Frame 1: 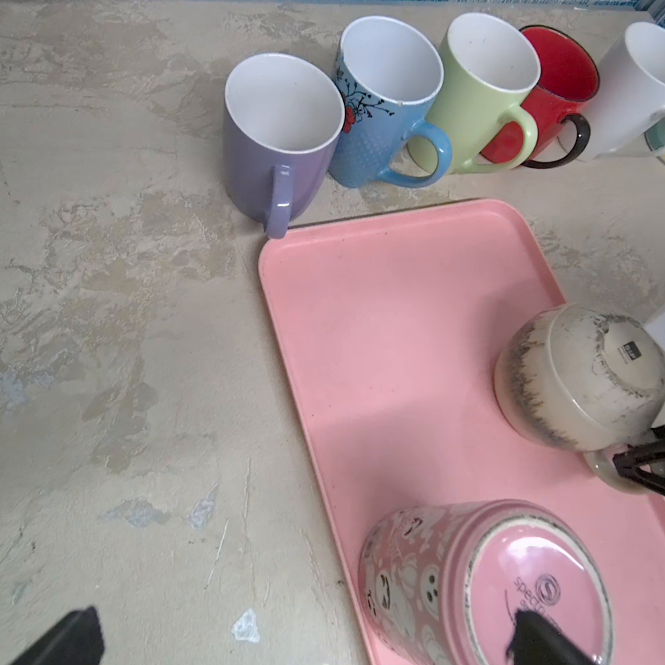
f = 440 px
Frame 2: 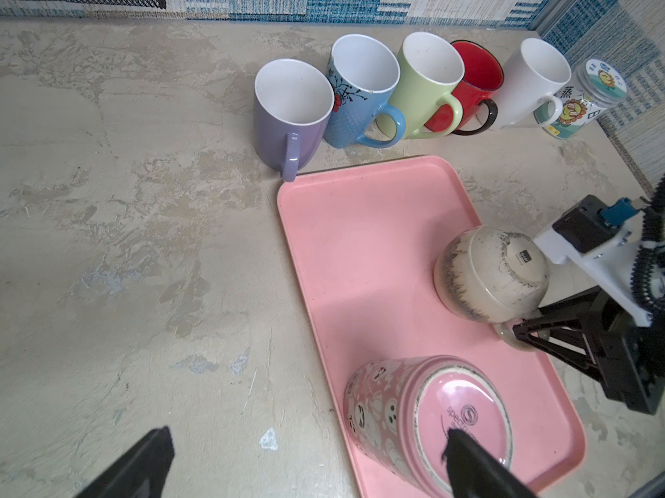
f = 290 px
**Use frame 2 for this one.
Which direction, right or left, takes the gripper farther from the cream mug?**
left

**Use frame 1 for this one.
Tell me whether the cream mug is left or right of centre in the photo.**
right

